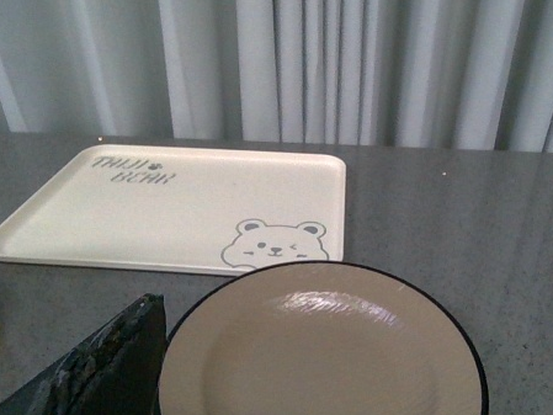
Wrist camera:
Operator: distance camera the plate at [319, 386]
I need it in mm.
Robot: 361 millimetres
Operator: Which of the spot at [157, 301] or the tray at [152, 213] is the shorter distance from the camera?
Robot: The spot at [157, 301]
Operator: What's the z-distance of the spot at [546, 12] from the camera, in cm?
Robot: 62 centimetres
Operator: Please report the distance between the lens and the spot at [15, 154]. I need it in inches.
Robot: 29 inches
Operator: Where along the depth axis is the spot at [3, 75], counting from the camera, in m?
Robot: 0.74 metres
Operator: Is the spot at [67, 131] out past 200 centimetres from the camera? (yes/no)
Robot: No
